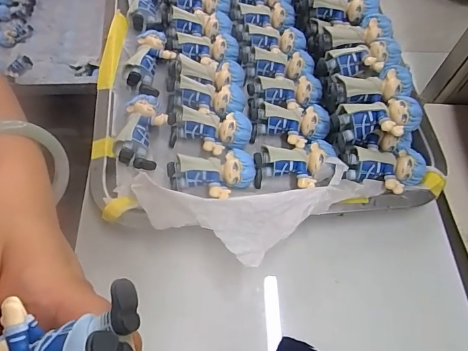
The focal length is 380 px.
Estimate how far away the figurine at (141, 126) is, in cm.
28.9
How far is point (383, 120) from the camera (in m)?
0.264
